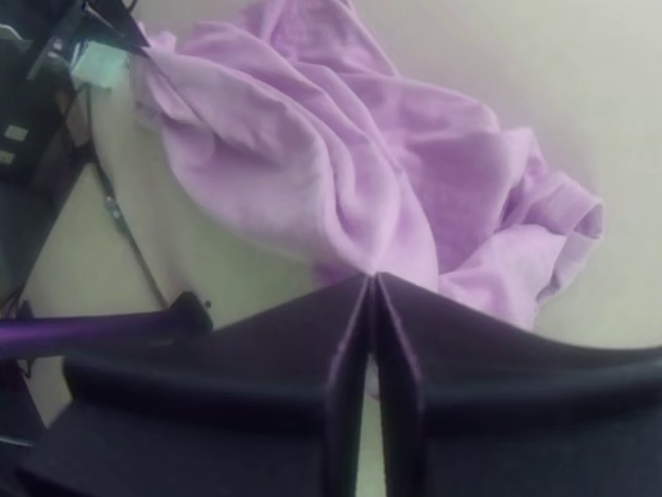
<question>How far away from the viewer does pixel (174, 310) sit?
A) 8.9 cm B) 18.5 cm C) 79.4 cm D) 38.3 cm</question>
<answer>D</answer>
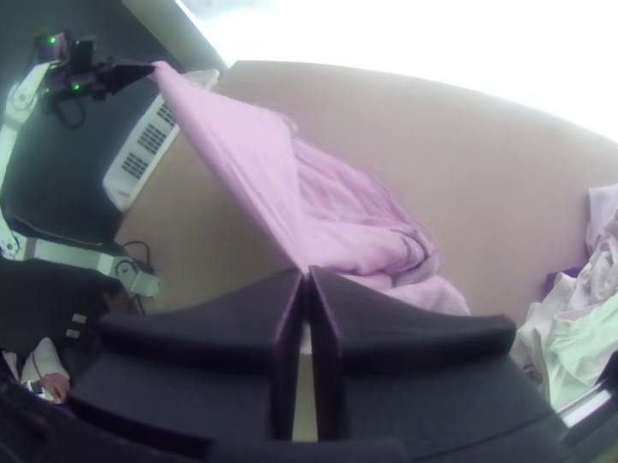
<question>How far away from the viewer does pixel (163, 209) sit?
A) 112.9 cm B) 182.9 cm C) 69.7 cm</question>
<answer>C</answer>
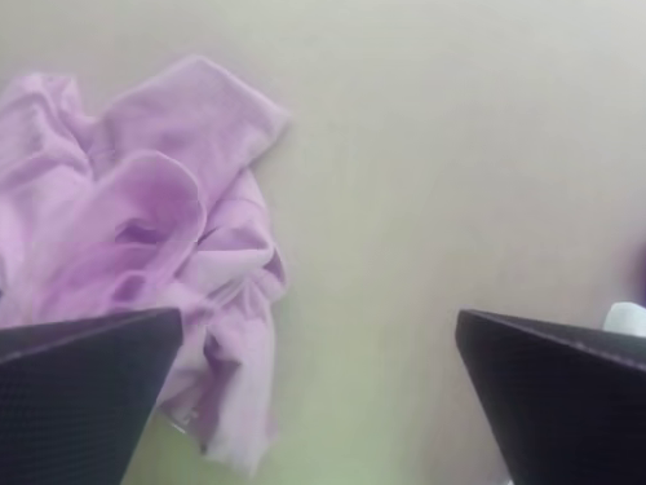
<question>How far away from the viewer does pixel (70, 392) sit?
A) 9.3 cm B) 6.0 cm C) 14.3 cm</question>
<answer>B</answer>
